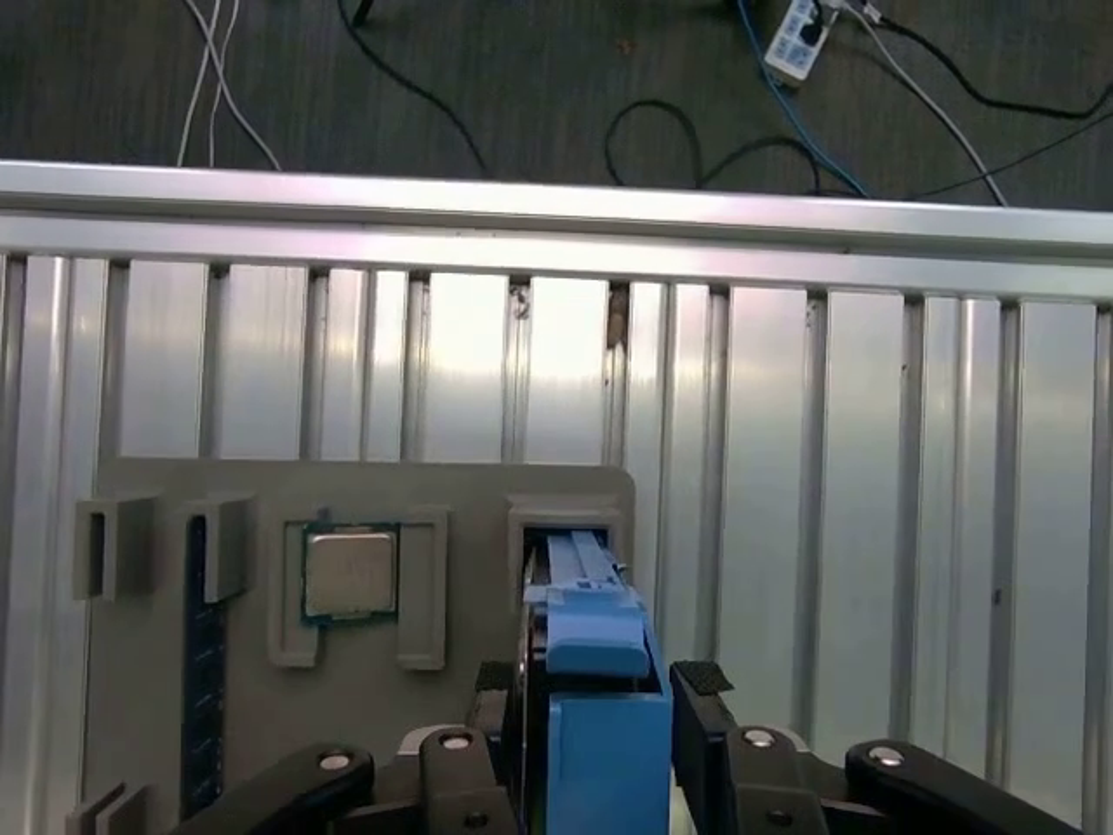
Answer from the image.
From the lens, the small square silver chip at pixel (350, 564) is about 254 millimeters away.
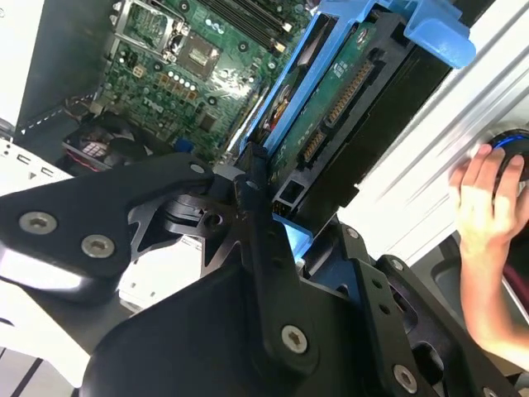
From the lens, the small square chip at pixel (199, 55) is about 378 millimeters away.
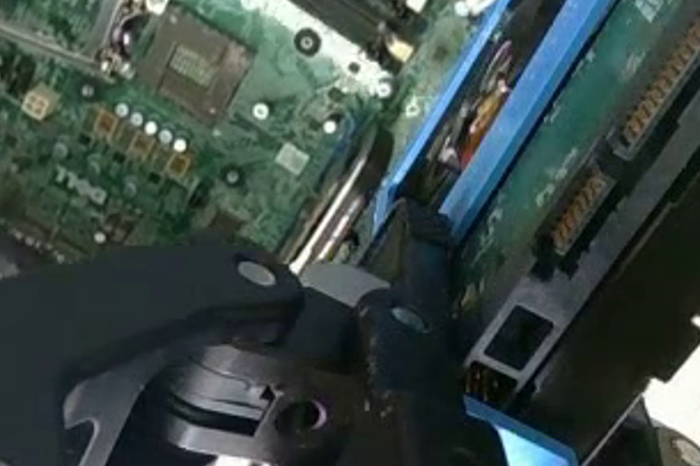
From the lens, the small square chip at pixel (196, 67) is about 403 millimeters away.
